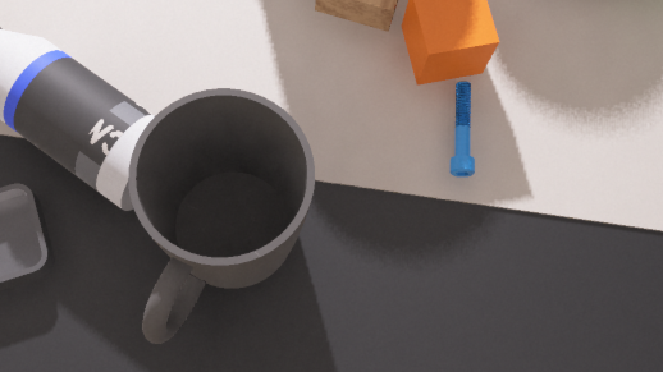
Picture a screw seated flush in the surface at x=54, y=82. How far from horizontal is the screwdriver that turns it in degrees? 81
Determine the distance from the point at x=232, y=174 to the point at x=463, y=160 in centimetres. 11.7
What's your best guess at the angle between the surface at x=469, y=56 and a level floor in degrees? 90
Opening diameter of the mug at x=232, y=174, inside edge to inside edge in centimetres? 7.0
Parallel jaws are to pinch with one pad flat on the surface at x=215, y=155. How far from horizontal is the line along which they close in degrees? 6
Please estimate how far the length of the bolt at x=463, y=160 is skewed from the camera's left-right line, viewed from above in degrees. 87
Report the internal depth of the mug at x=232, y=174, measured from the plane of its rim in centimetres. 8.2
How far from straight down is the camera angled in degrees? 18
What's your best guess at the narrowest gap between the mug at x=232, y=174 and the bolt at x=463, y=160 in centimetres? 8.1
